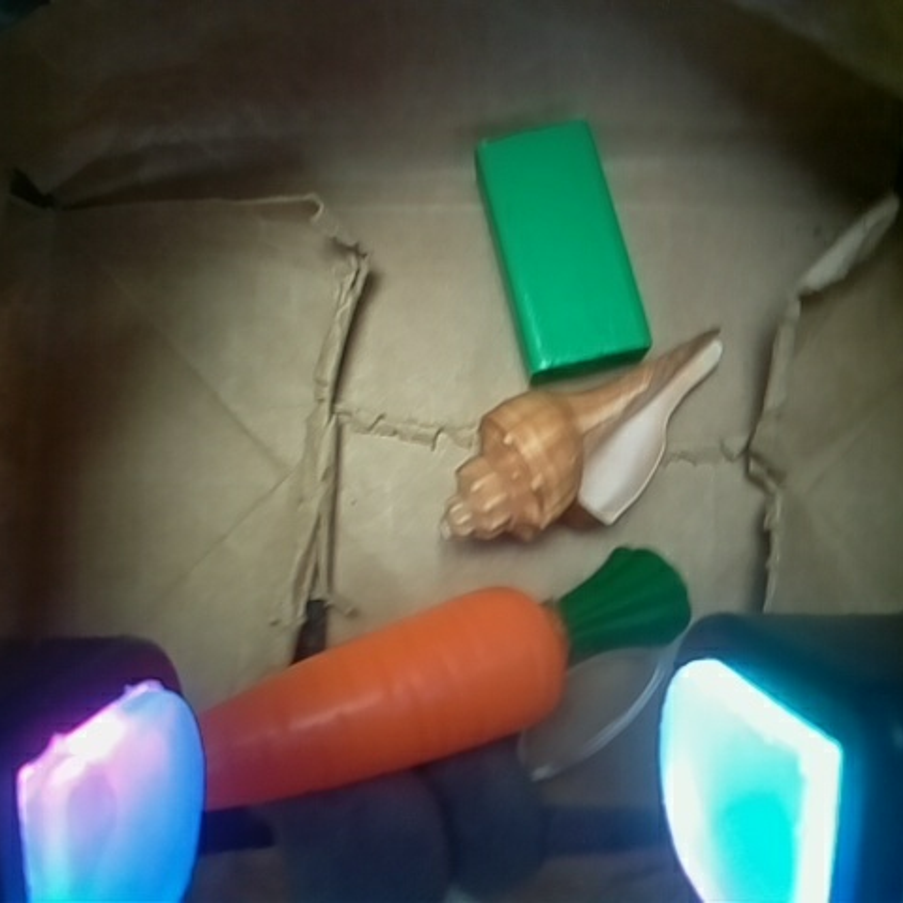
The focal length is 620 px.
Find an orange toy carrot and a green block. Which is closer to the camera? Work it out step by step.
Orange toy carrot: at (459, 676), depth ≈ 11.7 cm
Green block: at (555, 226), depth ≈ 15.0 cm
Compare the depths: 11.7 < 15.0
Closer: orange toy carrot
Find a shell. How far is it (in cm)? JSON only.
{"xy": [522, 478], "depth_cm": 12.7}
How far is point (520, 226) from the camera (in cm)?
15.0
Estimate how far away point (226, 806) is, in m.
0.112
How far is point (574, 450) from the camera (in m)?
0.130
